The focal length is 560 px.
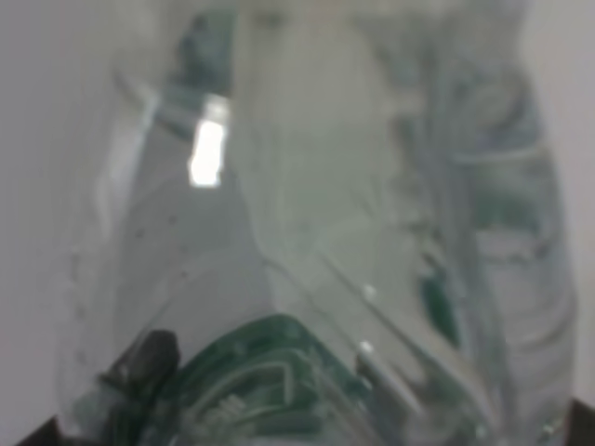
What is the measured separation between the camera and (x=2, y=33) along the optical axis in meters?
0.274
